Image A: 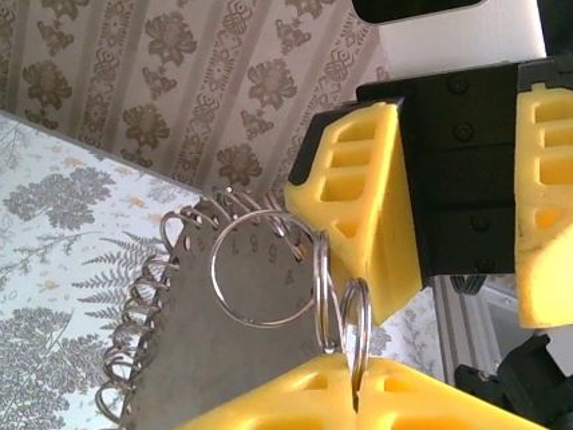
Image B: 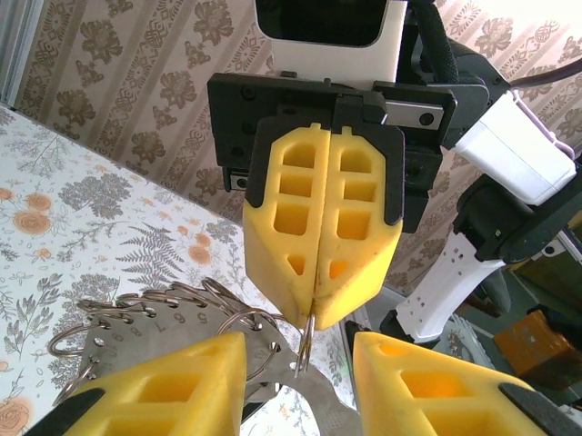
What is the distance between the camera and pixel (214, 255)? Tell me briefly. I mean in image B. The estimated depth of pixel (214, 255) from the camera is 24.6in.
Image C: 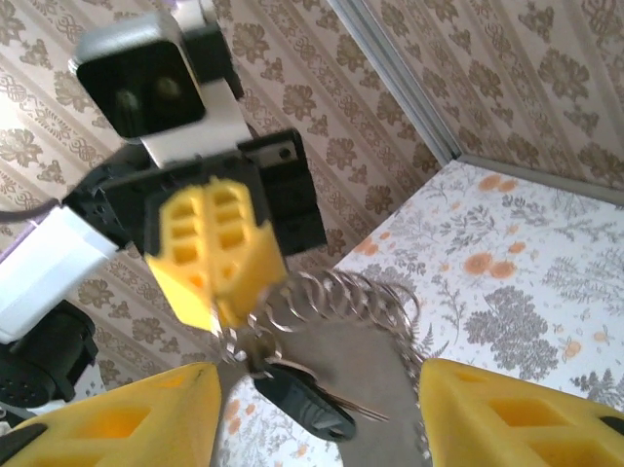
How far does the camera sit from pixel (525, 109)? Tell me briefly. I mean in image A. The scene depth at pixel (525, 109) is 4.8in.
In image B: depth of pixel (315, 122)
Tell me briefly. Measured from the camera, pixel (315, 122) is 5.0in away.
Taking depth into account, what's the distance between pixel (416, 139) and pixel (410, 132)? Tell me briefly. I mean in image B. Pixel (416, 139) and pixel (410, 132) sit about 0.2in from each other.
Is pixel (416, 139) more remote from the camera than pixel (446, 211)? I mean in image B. no
